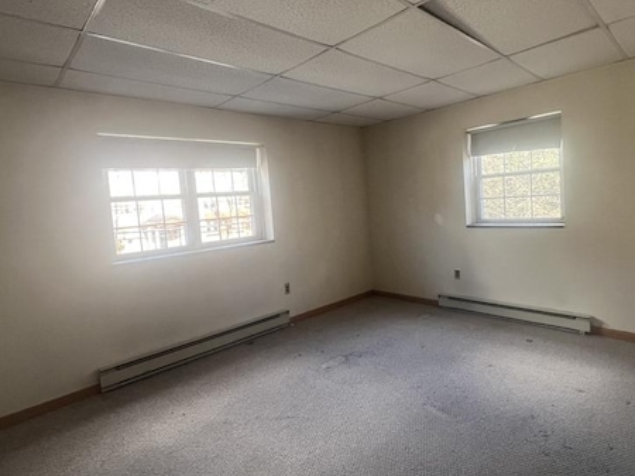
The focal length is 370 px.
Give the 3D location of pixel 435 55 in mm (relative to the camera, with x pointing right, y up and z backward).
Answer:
(850, 1303, -2527)

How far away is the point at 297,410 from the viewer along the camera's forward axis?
254 centimetres

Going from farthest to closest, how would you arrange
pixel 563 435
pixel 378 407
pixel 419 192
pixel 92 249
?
pixel 419 192 → pixel 92 249 → pixel 378 407 → pixel 563 435

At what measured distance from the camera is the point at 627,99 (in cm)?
285

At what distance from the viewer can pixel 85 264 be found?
3.01 m

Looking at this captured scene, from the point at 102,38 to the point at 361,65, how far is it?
165 cm

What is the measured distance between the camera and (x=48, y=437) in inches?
99.3

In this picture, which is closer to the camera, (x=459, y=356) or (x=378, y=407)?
(x=378, y=407)

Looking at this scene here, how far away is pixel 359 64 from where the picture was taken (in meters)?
2.63

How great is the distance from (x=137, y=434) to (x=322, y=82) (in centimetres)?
286

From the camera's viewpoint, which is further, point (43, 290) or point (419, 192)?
point (419, 192)

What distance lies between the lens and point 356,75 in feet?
9.41

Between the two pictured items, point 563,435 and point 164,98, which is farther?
point 164,98

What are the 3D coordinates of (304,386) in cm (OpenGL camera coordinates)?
(-9, -113, -286)

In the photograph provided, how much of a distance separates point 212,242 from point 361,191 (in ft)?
7.28

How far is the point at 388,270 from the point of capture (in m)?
5.03

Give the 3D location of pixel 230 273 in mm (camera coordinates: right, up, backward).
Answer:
(-877, -356, -3845)

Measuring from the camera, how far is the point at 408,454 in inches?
78.9

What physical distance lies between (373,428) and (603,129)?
3.09m

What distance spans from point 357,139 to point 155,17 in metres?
3.43

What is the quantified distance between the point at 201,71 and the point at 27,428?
2740 mm

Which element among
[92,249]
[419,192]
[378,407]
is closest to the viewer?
[378,407]

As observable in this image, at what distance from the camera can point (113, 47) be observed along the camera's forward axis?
221 centimetres
